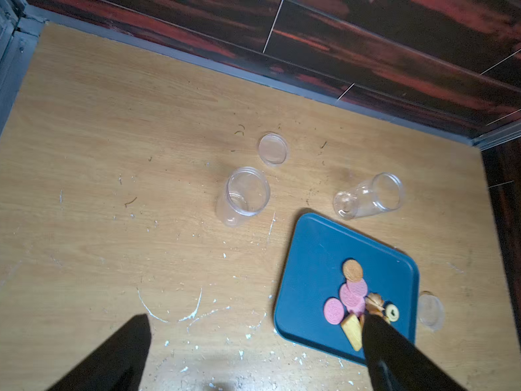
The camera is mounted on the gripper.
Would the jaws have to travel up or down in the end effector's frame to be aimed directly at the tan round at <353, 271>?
down
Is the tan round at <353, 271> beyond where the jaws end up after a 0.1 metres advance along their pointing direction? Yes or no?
yes
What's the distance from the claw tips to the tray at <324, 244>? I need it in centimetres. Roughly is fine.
38 centimetres
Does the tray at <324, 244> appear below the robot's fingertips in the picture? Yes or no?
no
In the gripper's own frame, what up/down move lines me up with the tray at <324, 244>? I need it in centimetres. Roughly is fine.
19 centimetres down
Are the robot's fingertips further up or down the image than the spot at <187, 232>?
down
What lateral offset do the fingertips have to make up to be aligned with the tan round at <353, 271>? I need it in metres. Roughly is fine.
0.20 metres to the right
